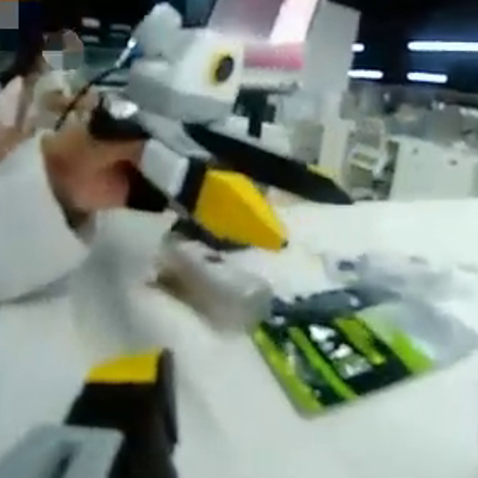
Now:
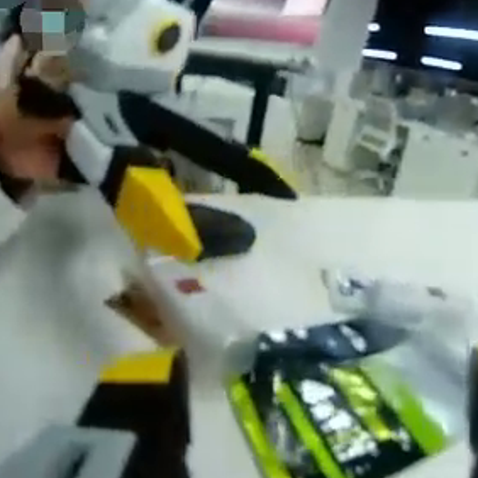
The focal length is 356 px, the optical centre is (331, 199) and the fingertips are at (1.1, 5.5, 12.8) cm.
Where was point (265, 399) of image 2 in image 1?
[281, 338]
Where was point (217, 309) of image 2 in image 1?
[239, 284]
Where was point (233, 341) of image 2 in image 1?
[252, 304]
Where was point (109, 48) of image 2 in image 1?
[171, 79]
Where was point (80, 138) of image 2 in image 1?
[154, 154]
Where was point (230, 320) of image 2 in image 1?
[250, 291]
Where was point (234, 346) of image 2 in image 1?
[254, 307]
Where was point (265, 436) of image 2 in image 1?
[282, 361]
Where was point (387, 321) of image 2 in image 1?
[378, 286]
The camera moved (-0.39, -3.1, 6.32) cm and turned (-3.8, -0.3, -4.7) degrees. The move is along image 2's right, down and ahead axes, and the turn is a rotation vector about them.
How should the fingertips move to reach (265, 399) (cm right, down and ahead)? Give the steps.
Match in image 1: (281, 338)
Lens distortion: too large to triangulate
Estimated depth: about 16.2 cm
Right of the camera: about -3.4 cm
Down from the camera: about 10.4 cm
Offset = (right, down, depth) - fingertips = (-3.4, 10.4, 16.2) - (1.1, 5.5, 12.8) = (-4.5, 4.9, 3.4) cm
Would closing now pinch that exact spot? no
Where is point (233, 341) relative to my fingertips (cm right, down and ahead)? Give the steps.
Match in image 1: (252, 304)
Lens distortion: too large to triangulate
Estimated depth: about 16.1 cm
Right of the camera: about -4.9 cm
Down from the camera: about 7.0 cm
Offset = (right, down, depth) - fingertips = (-4.9, 7.0, 16.1) - (1.1, 5.5, 12.8) = (-6.0, 1.5, 3.3) cm
Would closing now pinch that exact spot? no
